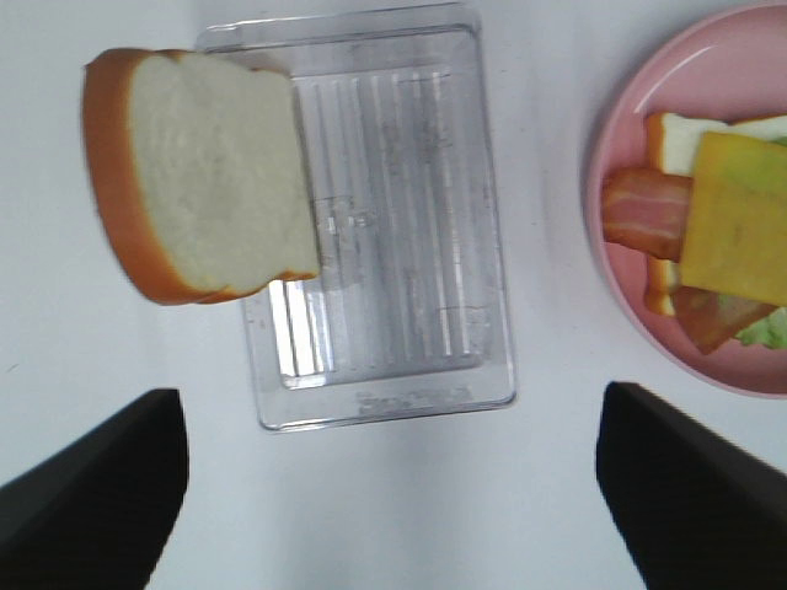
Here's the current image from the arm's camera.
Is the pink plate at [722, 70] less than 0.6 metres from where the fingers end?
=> Yes.
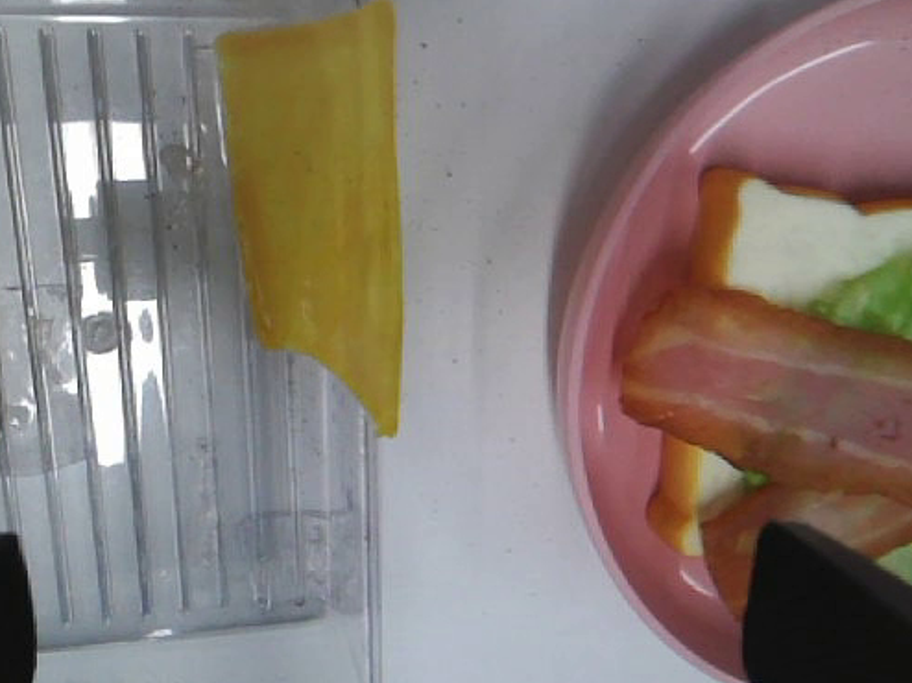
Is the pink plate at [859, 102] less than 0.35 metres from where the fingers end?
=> Yes.
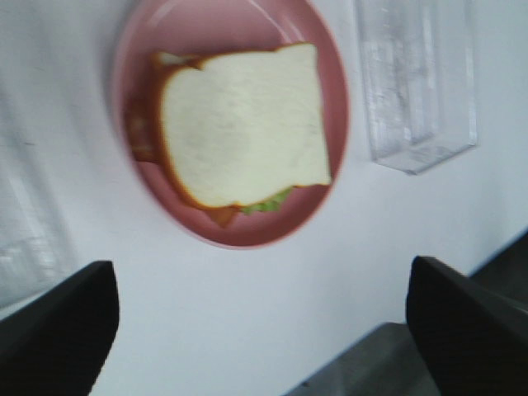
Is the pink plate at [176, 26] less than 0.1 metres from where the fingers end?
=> No.
